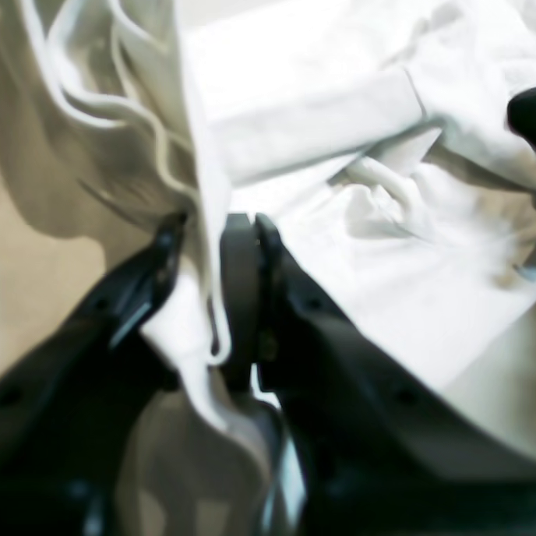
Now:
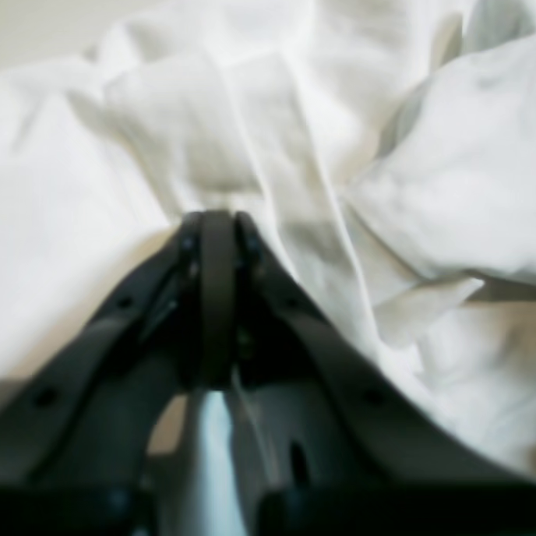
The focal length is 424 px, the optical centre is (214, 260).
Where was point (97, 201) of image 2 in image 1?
[255, 92]
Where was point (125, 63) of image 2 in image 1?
[265, 30]
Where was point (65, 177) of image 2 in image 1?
[241, 78]
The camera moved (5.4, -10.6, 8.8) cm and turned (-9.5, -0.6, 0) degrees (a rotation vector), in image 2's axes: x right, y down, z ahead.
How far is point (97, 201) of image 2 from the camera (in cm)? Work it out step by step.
In image 1: (255, 92)
Lens distortion: small
Corrected for the turn = (255, 92) rotated by (9.5, 0.6, 0) degrees = (263, 4)
Disparity in y = 4 - 201 = -197 px
Pixels from centre = 4 - 260 = -256 px
Depth = (focal length × move down - pixels from centre × move ahead) / disparity = (424 × (-10.6) - (-256) × 8.8) / (-197) = (-4494.4 - (-2252.8)) / (-197) = -2241.6 / (-197) = 11.4 cm
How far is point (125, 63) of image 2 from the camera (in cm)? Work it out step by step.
In image 1: (265, 30)
Lens distortion: small
Corrected for the turn = (265, 30) rotated by (9.5, 0.6, 0) degrees = (276, -71)
Disparity in x = 276 - 125 = 151 px
Pixels from centre = 276 - 214 = 62 px
Depth = (focal length × move right - pixels from centre × move ahead) / disparity = (424 × 5.4 - 62 × 8.8) / 151 = (2289.6 - 545.6) / 151 = 1744 / 151 = 11.5 cm
